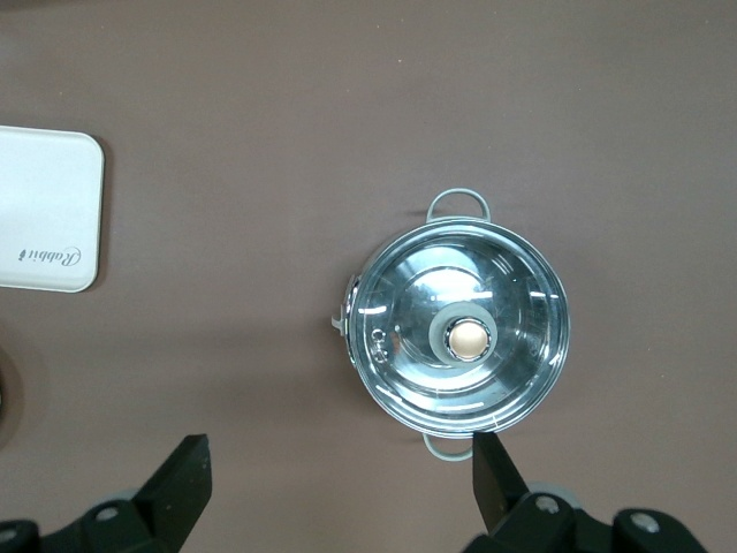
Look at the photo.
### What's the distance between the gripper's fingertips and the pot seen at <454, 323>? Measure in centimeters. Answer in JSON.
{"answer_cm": 29.2}

